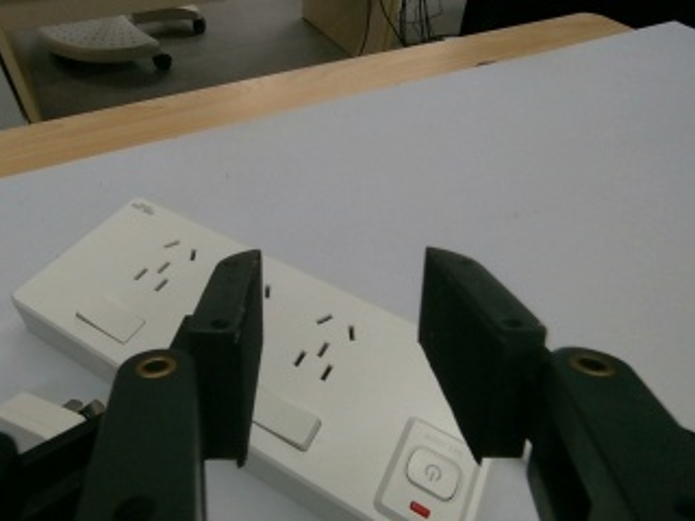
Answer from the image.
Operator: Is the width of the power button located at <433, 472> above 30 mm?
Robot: Nope.
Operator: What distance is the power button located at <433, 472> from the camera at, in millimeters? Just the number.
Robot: 168
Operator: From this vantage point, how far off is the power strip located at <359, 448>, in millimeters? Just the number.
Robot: 175
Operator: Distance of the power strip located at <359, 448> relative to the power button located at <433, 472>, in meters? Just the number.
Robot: 0.027
